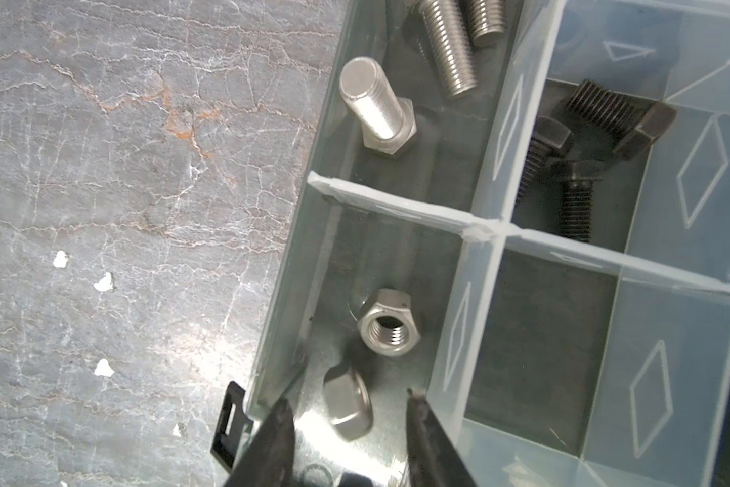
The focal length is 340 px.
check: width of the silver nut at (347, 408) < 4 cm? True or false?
true
